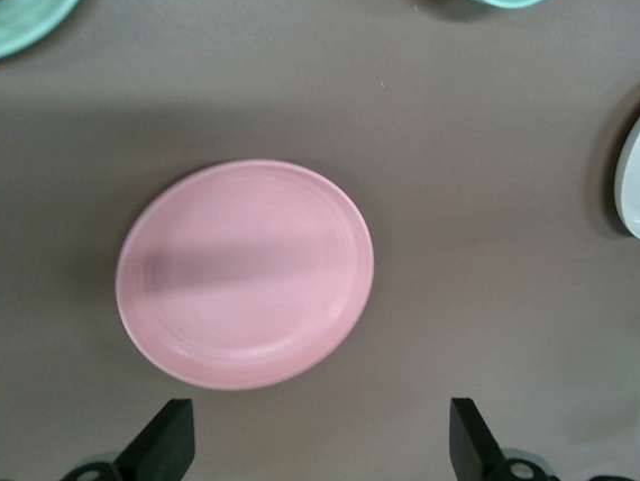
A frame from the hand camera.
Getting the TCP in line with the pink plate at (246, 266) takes 75 millimetres left and 26 millimetres up.
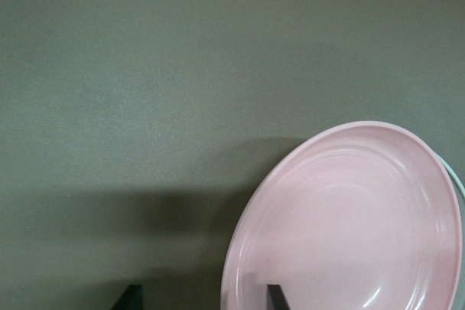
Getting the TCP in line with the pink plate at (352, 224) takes 105 millimetres right and 29 millimetres up.
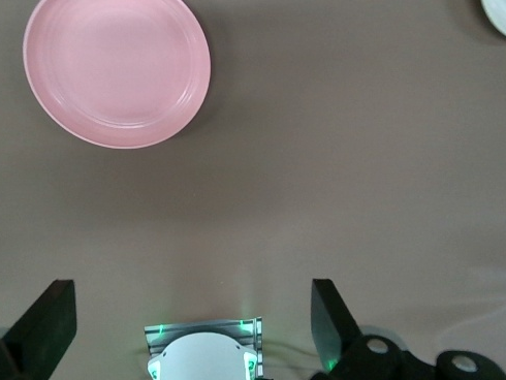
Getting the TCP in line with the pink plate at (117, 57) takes 106 millimetres left and 126 millimetres up.
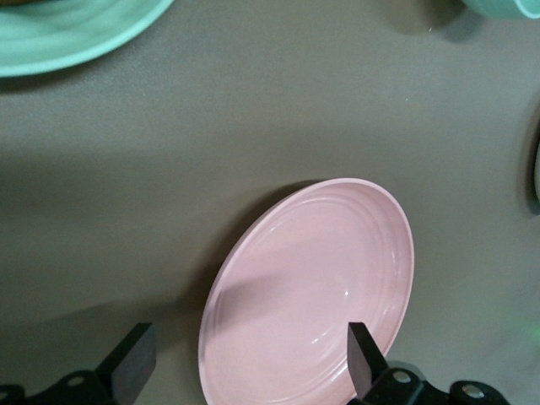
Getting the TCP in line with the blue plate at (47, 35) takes 78 millimetres left and 132 millimetres up.
